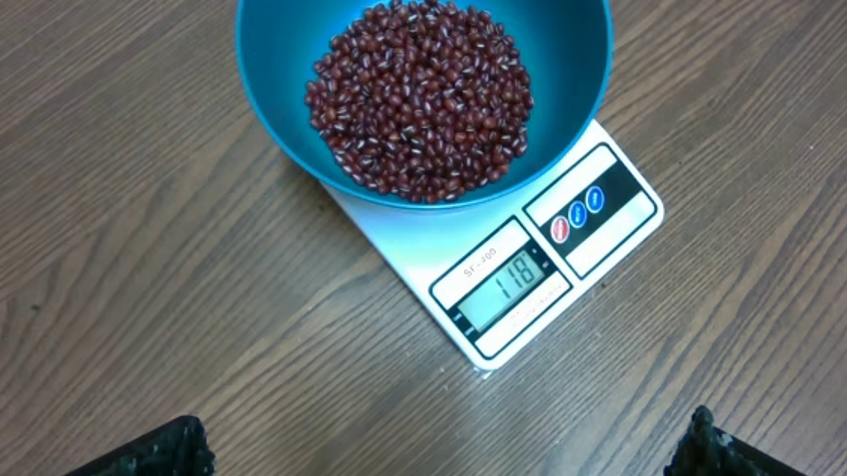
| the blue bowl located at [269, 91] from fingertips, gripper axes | Left: 8.5 cm, then up: 4.8 cm, then forward: 17.0 cm. |
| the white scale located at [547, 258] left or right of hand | Right. |
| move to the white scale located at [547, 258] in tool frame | Right: 5.7 cm, then down: 4.7 cm, then forward: 19.2 cm. |
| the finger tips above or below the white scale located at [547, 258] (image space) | Below. |
